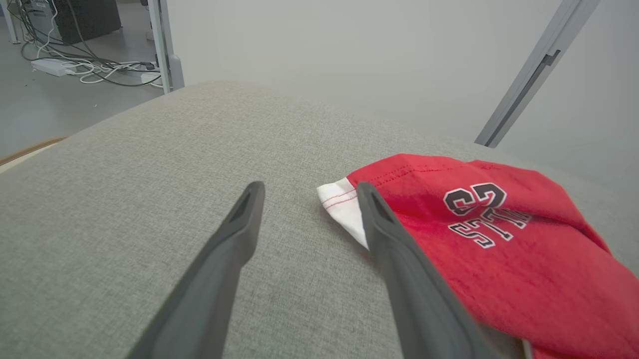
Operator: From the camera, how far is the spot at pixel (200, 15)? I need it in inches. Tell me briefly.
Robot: Its depth is about 27.9 inches.
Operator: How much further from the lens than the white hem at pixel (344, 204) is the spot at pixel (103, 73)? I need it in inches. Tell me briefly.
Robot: Depth difference is 39.4 inches.
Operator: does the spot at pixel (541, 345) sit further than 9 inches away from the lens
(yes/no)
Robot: no
